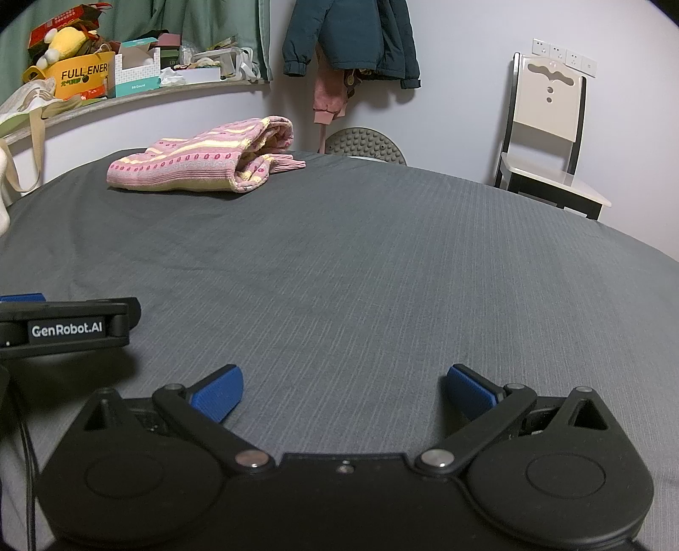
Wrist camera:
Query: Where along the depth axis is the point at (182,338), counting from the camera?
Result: About 154 mm from the camera.
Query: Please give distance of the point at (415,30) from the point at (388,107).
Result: About 426 mm, straight-line.
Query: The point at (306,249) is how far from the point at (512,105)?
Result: I get 1319 mm.
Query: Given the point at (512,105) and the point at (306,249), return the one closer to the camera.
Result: The point at (306,249) is closer.
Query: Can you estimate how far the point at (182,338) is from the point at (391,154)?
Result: That's roughly 1476 mm.
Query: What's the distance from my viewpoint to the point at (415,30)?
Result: The point at (415,30) sits about 1022 mm away.
